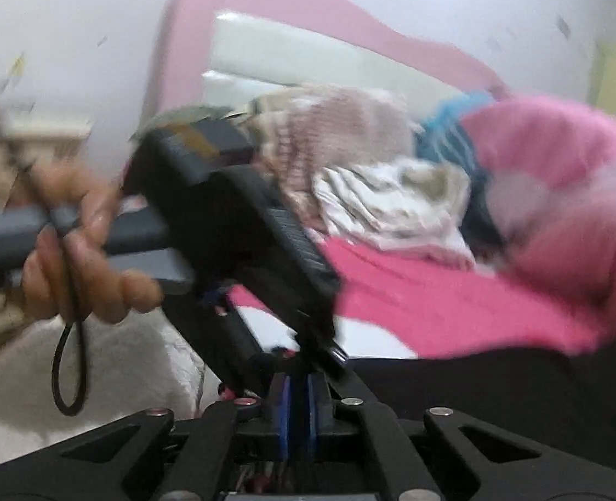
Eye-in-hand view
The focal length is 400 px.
Query: Find the distance between the surface at 381,471 and the camera.
Result: About 6.2 centimeters from the camera.
Query: Range to the surface at 410,233?
Result: Estimated at 56.5 centimeters.
Query: Of the surface at 526,101 and the surface at 478,201, which one is farther from the camera?
Result: The surface at 478,201.
Query: Need depth of the surface at 501,284 from the camera.
Result: The depth is 56.7 centimeters.
Query: What's the camera's distance to the surface at 593,132?
Result: That's 48.1 centimeters.
